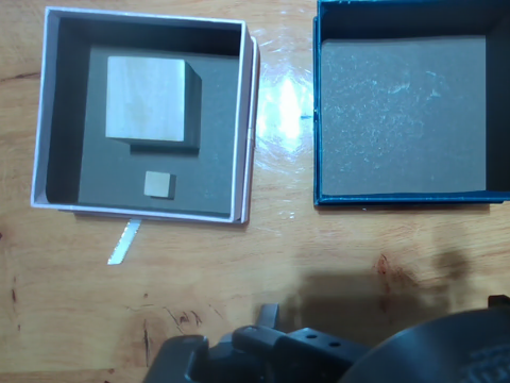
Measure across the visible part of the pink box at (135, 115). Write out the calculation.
Physical size ~ 16.0 cm
Endpoints: (39, 108), (255, 124)
Size in pixels = sqrt((255 - 39)**2 + (124 - 108)**2) = 217 px
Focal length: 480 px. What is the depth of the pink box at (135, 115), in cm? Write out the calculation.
Depth = focal length * physical size / size in pixels = 480 * 16.0 / 217 = 35.4 cm
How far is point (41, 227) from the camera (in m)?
0.428
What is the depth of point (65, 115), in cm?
38.2
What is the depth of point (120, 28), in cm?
37.3
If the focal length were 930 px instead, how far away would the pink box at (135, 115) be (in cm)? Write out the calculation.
Depth = focal length * physical size / size in pixels = 930 * 16.0 / 217 = 68.6 cm
